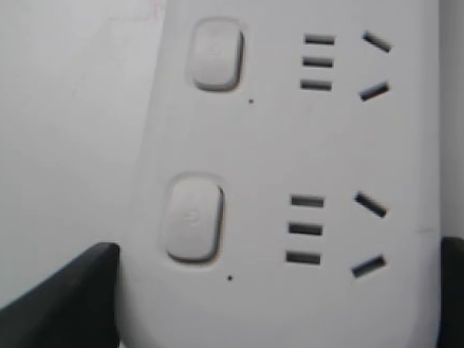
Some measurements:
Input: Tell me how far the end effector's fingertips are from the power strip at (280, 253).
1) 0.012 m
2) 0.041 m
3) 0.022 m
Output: 3
